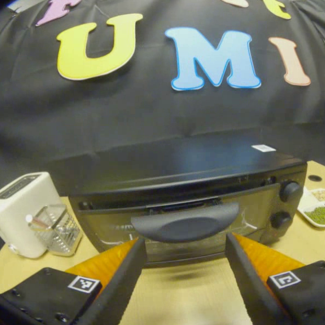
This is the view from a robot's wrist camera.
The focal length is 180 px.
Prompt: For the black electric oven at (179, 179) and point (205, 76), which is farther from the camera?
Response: Looks like point (205, 76).

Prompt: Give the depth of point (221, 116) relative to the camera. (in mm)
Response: It's 577 millimeters away.

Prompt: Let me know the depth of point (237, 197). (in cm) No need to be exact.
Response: Approximately 21 centimeters.

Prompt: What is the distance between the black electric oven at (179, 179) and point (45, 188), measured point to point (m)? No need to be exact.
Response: It's about 0.40 meters.

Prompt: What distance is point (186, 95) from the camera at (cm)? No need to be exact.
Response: That's 55 centimeters.

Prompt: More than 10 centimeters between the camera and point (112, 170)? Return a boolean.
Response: true

